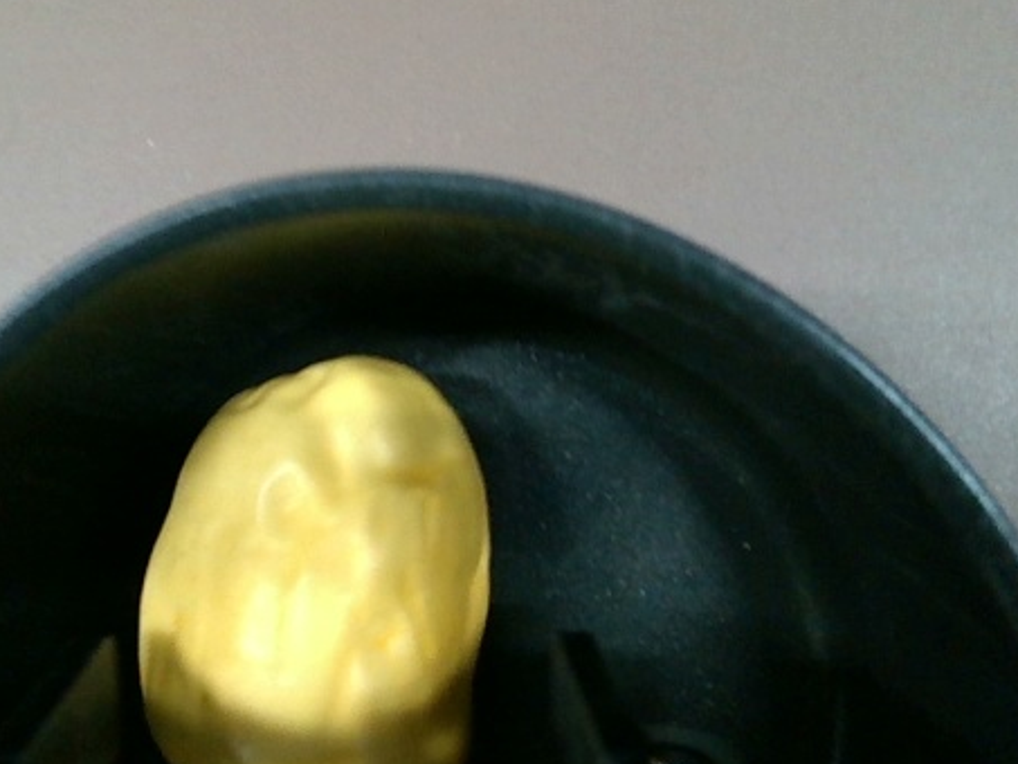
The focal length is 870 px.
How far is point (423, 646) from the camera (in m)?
0.149
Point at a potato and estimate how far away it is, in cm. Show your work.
Location: (313, 592)
Edges: (142, 590), (480, 639)
Size in the image = sqrt((480 - 142)^2 + (639 - 590)^2) = 342 px
Physical size ≈ 6.4 cm
Distance = focal length * physical size / size in the image = 870 * 6.4 / 342 = 16.3 cm
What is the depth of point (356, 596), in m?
0.148
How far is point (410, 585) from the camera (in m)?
0.150
